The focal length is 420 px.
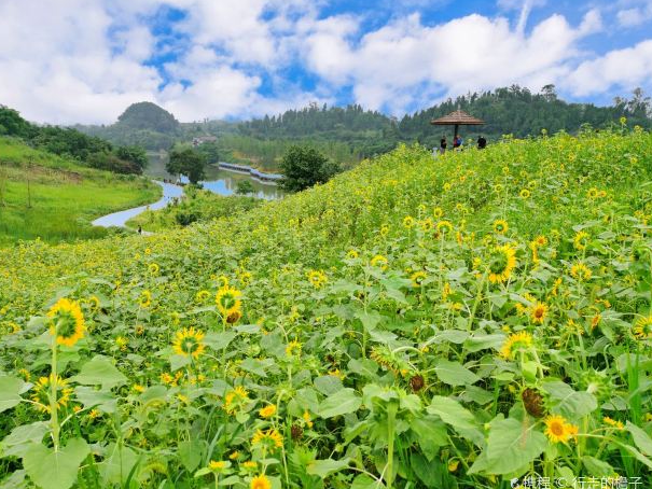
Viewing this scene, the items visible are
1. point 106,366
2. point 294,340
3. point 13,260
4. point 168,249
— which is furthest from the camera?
point 13,260

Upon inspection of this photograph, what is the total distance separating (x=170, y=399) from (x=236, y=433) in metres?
0.31

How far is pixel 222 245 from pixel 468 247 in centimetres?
412

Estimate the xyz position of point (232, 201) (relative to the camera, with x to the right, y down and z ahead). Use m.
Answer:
(-6.60, -2.99, 29.39)

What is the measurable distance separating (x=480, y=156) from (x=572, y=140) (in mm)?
1749

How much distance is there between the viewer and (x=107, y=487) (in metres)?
1.29

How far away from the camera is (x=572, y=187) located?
5.22 meters

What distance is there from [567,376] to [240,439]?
1.38 metres

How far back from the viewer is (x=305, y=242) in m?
5.72

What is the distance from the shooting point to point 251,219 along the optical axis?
8598 millimetres

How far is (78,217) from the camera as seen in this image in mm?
33873

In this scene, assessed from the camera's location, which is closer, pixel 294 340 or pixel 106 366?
pixel 106 366

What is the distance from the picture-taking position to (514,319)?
1.90 metres

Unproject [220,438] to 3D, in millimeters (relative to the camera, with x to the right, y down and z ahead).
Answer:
(-378, 696, 1488)

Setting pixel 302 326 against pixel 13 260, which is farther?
pixel 13 260

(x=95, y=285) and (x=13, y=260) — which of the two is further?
(x=13, y=260)

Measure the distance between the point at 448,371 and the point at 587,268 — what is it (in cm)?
142

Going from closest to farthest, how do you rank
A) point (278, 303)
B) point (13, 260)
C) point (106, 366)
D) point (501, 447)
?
point (501, 447) → point (106, 366) → point (278, 303) → point (13, 260)

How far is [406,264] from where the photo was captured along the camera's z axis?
2.87m

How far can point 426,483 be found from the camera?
128 centimetres

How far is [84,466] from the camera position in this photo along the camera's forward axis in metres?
1.36

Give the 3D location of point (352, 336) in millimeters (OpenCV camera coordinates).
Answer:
(140, 480, 2183)

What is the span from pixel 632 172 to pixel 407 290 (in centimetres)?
430
